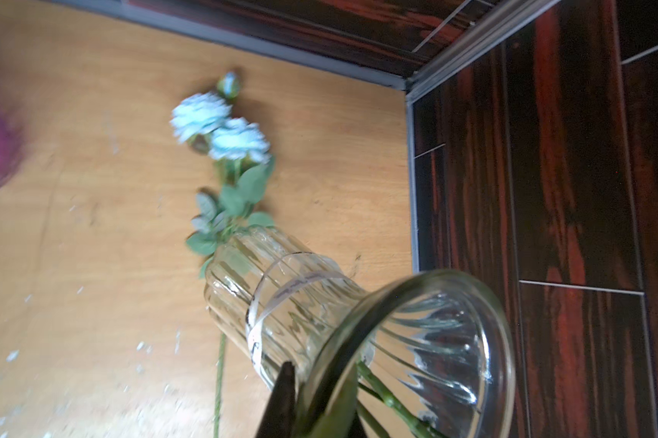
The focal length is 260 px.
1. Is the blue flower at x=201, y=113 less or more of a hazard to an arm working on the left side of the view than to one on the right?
more
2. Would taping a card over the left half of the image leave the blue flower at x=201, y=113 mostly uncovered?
no
